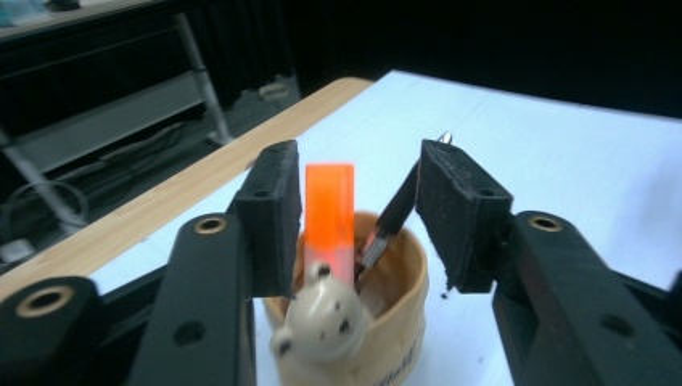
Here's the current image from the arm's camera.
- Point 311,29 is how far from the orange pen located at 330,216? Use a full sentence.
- The estimated distance from point 311,29 to the orange pen located at 330,216 is 1.26 metres.
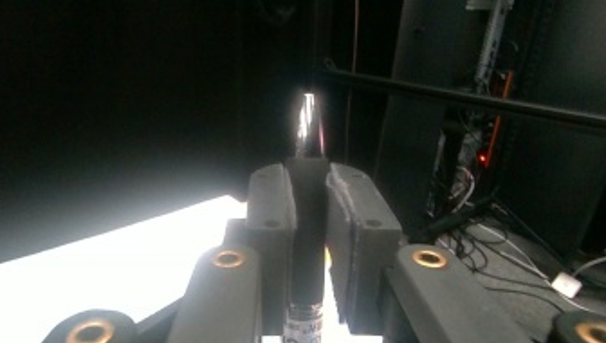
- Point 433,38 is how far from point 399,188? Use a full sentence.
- The estimated distance from point 433,38 to point 399,188 is 0.54 metres.
